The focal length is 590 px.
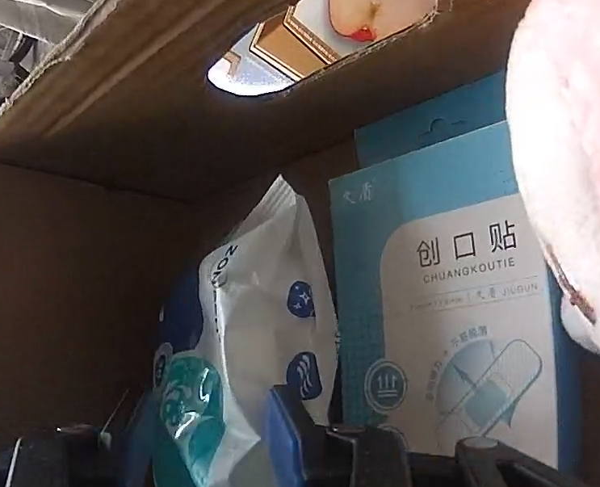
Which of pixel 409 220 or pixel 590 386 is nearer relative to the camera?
pixel 590 386

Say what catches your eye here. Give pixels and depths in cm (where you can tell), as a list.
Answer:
- plaster packet (447,317): 17.9 cm
- box (116,107): 19.8 cm
- wipes pack (245,350)

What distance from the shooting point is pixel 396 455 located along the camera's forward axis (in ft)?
0.275

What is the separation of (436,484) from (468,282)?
101mm

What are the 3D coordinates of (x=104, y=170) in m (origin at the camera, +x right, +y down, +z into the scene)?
(-0.081, -0.031, 0.242)

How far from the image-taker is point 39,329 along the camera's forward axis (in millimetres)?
225

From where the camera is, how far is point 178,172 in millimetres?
250

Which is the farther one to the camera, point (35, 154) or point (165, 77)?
point (35, 154)

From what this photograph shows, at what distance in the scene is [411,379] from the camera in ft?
0.596

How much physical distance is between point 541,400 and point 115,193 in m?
0.194

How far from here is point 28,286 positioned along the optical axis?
22.4 cm

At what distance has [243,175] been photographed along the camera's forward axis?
261 millimetres

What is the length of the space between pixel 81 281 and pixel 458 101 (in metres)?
0.164

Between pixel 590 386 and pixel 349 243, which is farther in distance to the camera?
pixel 349 243

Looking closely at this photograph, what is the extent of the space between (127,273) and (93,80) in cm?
10.1

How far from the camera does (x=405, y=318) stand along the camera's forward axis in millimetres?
189

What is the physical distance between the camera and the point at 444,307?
18.1cm

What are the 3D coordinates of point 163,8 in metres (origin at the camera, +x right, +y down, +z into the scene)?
(-0.035, -0.063, 0.151)
